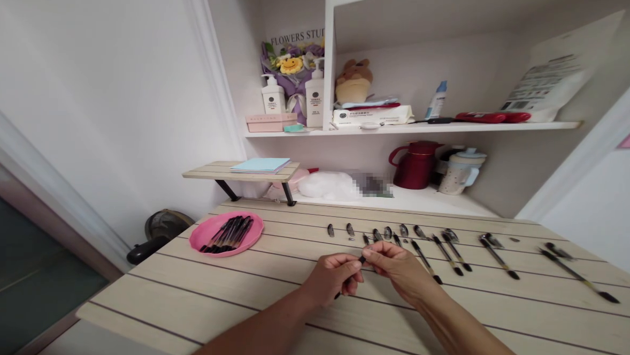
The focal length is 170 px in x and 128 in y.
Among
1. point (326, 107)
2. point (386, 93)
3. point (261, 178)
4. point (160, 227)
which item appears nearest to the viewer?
point (261, 178)

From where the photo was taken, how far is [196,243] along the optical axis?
409 mm

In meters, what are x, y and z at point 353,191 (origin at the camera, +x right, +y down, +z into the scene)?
(0.152, 0.079, 0.734)

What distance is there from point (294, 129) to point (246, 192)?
1.302 ft

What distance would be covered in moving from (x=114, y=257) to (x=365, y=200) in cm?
135.1

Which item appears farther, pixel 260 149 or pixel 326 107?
pixel 260 149

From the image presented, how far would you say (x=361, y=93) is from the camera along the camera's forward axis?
0.668m

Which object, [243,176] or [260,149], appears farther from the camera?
[260,149]

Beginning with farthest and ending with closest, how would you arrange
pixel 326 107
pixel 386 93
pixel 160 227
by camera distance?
1. pixel 160 227
2. pixel 386 93
3. pixel 326 107

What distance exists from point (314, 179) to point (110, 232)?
1.121 metres

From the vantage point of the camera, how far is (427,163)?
80.4 centimetres

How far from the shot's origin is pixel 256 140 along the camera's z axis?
36.21 inches

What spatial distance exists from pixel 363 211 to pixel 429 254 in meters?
0.211

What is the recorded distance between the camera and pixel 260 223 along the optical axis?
0.489 meters

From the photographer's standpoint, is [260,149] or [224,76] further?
[260,149]

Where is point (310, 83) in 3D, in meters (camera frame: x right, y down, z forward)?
(-0.019, -0.436, 0.594)

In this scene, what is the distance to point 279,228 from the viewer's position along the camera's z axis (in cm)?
50.5

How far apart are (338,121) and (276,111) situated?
262 mm

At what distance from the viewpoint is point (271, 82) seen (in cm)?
64.4

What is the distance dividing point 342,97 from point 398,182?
1.814 ft

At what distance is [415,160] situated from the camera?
2.606 ft

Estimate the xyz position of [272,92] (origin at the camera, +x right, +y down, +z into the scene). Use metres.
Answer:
(-0.172, -0.450, 0.653)

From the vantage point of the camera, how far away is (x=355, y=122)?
2.264ft
